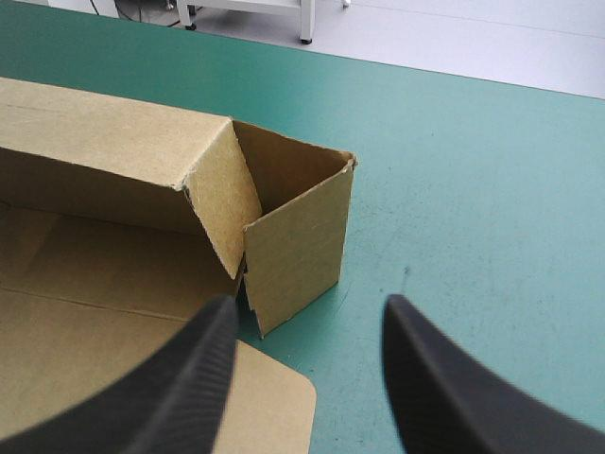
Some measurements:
Camera view: the box at pixel (137, 203) left or right of the gripper? Confirmed: left.
Along the approach direction, how far must the gripper still advance to reach the box at pixel (137, 203)? No need to be exact. 33 cm forward.
